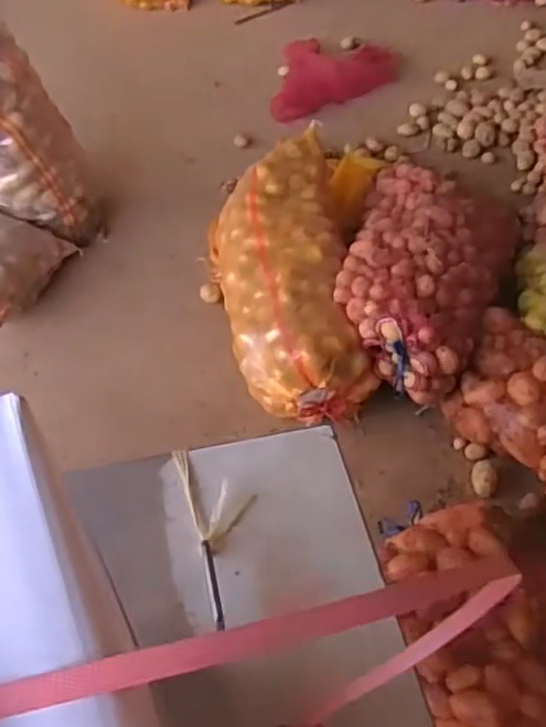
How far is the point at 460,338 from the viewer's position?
1.584m

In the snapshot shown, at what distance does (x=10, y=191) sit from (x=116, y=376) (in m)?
0.540

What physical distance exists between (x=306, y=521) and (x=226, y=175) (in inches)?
67.91

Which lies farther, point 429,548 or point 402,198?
point 402,198

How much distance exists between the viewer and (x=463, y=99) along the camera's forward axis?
8.081 ft

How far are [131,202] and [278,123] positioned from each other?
2.030ft

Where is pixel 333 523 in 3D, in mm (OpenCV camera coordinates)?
(61, 161, 715)

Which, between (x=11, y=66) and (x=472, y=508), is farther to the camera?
(x=11, y=66)

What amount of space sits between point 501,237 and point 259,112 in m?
0.979

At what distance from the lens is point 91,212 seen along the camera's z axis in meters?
1.985

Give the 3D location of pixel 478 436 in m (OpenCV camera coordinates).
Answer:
(0.456, 0.164, 1.611)

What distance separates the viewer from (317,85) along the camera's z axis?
8.345 ft

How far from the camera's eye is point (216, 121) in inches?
96.32

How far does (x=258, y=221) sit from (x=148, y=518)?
1208 mm

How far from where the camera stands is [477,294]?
1.643 meters

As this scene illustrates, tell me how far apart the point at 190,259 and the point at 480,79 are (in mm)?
1274

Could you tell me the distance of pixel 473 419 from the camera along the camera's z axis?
63.37 inches

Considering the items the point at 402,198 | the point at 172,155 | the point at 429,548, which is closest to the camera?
the point at 429,548

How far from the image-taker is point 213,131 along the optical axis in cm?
241.1

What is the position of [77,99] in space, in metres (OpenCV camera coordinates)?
(-0.688, -0.928, 2.528)

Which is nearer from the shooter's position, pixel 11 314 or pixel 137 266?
pixel 11 314

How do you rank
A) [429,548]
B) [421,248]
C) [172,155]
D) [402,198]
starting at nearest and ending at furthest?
1. [429,548]
2. [421,248]
3. [402,198]
4. [172,155]

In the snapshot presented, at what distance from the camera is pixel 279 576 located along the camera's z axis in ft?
2.242
